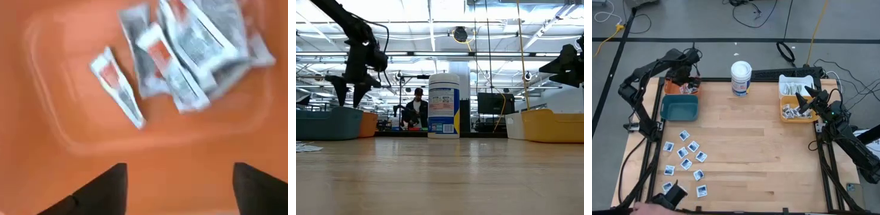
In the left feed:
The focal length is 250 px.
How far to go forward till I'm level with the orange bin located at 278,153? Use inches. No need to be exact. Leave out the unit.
2
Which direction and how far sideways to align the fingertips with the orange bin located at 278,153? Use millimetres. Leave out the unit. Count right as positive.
+69
